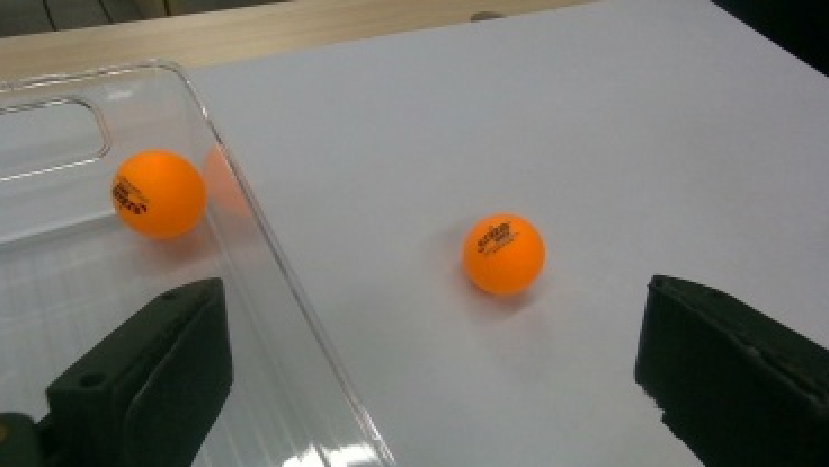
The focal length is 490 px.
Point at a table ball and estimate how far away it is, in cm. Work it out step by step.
Position in the image: (505, 256)
Opposite edges: (503, 213), (503, 296)
Size in the image = 296 - 213 = 83 px
Real size ≈ 4.0 cm
Depth = focal length · real size / size in the image = 490 · 4.0 / 83 = 23.6 cm
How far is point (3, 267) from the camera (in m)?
0.222
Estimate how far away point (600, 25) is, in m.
0.448
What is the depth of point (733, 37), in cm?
47.8
